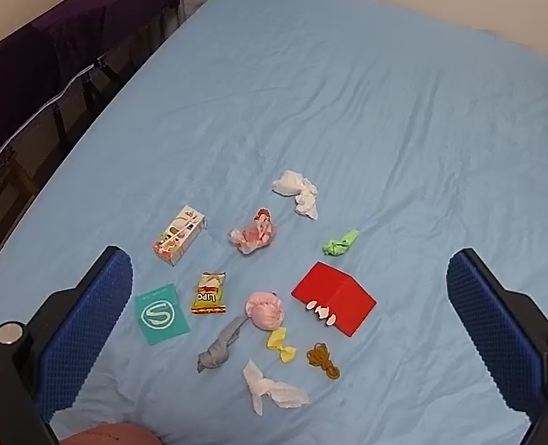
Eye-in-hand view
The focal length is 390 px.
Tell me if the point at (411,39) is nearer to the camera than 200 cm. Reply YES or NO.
YES
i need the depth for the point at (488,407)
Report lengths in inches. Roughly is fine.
25 in or so.
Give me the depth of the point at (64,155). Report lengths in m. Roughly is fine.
Estimated at 1.43 m.
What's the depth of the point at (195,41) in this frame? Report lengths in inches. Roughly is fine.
Maybe 43 in.
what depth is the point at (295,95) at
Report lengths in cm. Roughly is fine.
Close to 97 cm.
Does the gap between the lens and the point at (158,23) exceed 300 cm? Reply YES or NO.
NO
